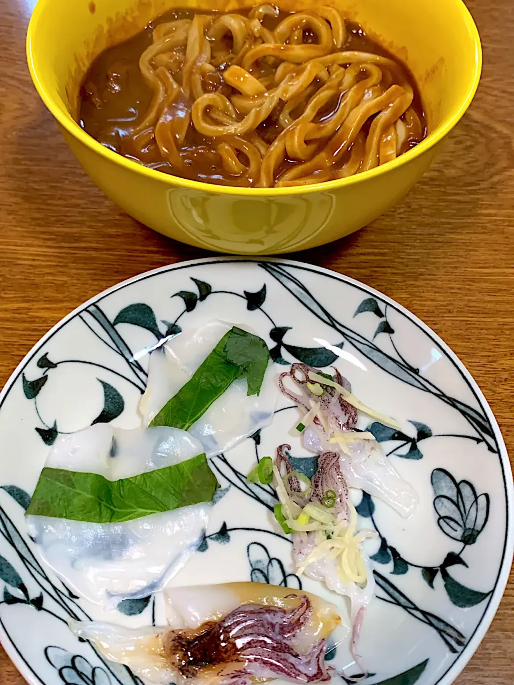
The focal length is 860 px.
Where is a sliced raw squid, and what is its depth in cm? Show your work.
Location: (120, 541)
Opposite edges: (98, 603), (141, 428)
Span in pixels = sqrt((141 - 98)^2 + (603 - 428)^2) = 180 px
Real span: about 6.9 cm
Distance from the camera = focal length * real span / span in pixels = 860 * 6.9 / 180 = 33.0 cm
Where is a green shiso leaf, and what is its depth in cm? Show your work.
Location: (122, 492)
Opposite edges: (31, 502), (218, 484)
Span in pixels = sqrt((218 - 31)^2 + (502 - 484)^2) = 188 px
Real span: about 7.3 cm
Distance from the camera = focal length * real span / span in pixels = 860 * 7.3 / 188 = 33.4 cm
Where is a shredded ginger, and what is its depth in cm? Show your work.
Location: (354, 401)
Opposite edges: (308, 372), (399, 428)
Span in pixels = sqrt((399 - 308)^2 + (428 - 372)^2) = 107 px
Real span: about 4.4 cm
Distance from the camera = focal length * real span / span in pixels = 860 * 4.4 / 107 = 35.4 cm
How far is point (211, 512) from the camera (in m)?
0.338
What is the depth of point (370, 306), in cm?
36.1
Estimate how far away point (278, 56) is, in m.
0.373
